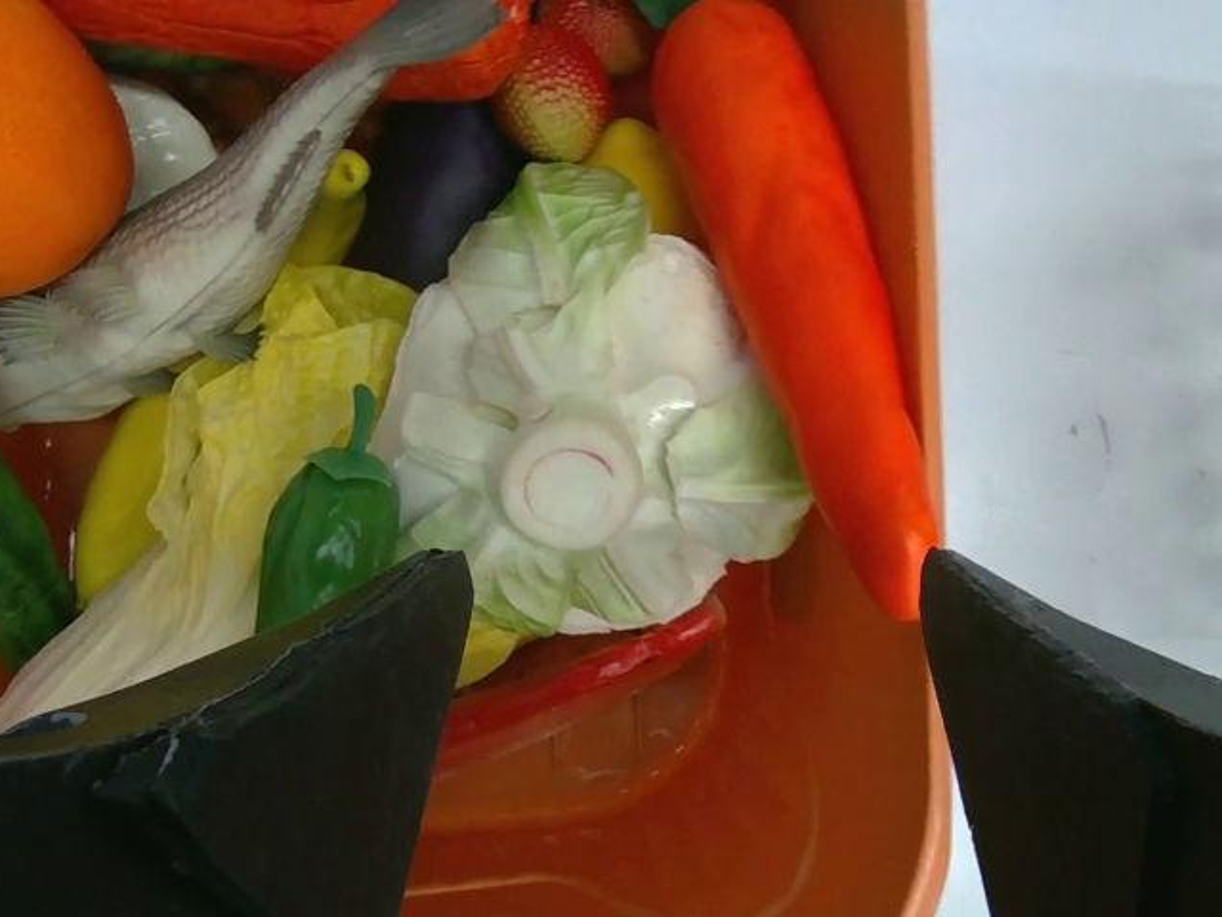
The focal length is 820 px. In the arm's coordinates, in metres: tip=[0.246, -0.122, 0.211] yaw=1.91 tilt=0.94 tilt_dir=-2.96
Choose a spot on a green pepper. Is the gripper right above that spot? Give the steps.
Green pepper: pixel (333, 520)
Going straight down, the gripper lands at: (646, 556)
Offset right in the image ≈ -0.073 m
Offset up in the image ≈ 0.009 m
Image right, in the arm's axes = (cos(yaw), sin(yaw)) = (cos(1.91), sin(1.91)) = (-0.333, 0.943)
Image up, in the arm's axes = (-sin(yaw), cos(yaw)) = (-0.943, -0.333)
Move = offset right × image right + offset up × image up = -0.073 × (-0.333, 0.943) + 0.009 × (-0.943, -0.333) = (0.016, -0.072) m
Target = tip + move = (0.246, -0.122) + (0.016, -0.072) = (0.262, -0.194) m
Length of the move = √(0.016² + (-0.072)²) = 0.074 m
Lined up (within 0.02 m)? 0.074 ≥ 0.02, so no
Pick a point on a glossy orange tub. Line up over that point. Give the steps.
Glossy orange tub: pixel (732, 791)
Going straight down, the gripper lands at: (646, 556)
Offset right in the image ≈ 0.038 m
Offset up in the image ≈ -0.080 m
Image right, in the arm's axes = (cos(yaw), sin(yaw)) = (cos(1.91), sin(1.91)) = (-0.333, 0.943)
Image up, in the arm's axes = (-sin(yaw), cos(yaw)) = (-0.943, -0.333)
Move = offset right × image right + offset up × image up = 0.038 × (-0.333, 0.943) + (-0.080) × (-0.943, -0.333) = (0.063, 0.062) m
Target = tip + move = (0.246, -0.122) + (0.063, 0.062) = (0.309, -0.060) m
Length of the move = √(0.063² + 0.062²) = 0.088 m
Lined up to begin with (within 0.02 m)? 0.088 ≥ 0.02, so no
